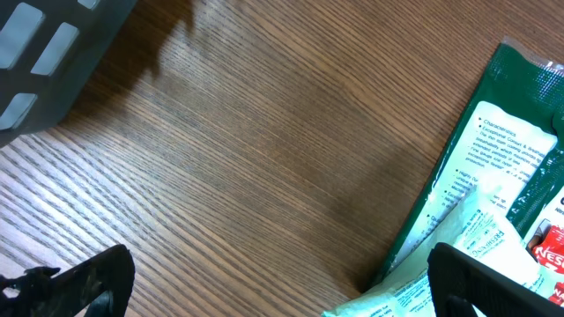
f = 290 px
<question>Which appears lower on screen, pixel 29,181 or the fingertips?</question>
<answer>the fingertips</answer>
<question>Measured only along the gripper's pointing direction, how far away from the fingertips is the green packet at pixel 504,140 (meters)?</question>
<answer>0.092 m</answer>
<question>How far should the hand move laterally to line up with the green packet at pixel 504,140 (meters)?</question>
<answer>right: 0.138 m</answer>
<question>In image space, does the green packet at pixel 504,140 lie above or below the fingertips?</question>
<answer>above</answer>
